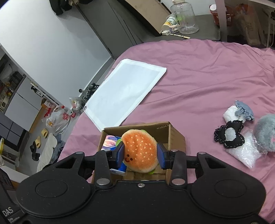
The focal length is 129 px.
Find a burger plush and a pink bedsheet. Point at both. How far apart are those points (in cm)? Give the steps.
Burger plush: at (140, 152), depth ~ 12.6 cm
Pink bedsheet: at (206, 72), depth ~ 34.6 cm
Offset across the image ~ 26.1 cm
Depth offset = 34.6 - 12.6 = 22.0 cm
Distance = sqrt(offset across the image**2 + depth offset**2) = sqrt(26.1**2 + 22.0**2) = 34.1 cm
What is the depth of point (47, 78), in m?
1.03
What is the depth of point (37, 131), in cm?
167.4
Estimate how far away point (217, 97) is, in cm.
28.6
